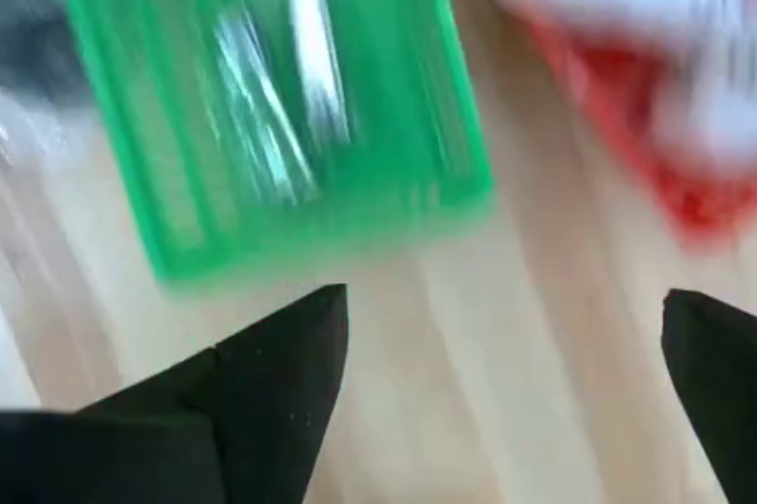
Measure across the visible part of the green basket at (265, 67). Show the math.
Real size: about 11.1 cm
Edges: (102, 108), (453, 20)
Apparent size = sqrt((453 - 102)^2 + (108 - 20)^2) = 362 px
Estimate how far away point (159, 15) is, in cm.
19.2
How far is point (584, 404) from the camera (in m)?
0.231
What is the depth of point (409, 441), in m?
0.232
